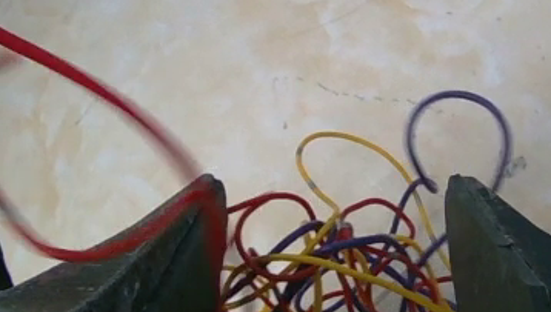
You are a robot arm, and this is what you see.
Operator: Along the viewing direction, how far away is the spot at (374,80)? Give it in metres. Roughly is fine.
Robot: Approximately 0.23 metres.
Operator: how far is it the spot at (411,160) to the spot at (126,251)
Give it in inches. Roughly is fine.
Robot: About 5 inches apart.
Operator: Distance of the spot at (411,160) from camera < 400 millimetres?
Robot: Yes
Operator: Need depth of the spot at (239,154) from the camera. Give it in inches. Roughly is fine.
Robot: It's about 10 inches away.
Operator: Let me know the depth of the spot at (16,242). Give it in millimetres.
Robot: Approximately 280 millimetres.
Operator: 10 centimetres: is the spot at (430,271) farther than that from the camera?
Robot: Yes
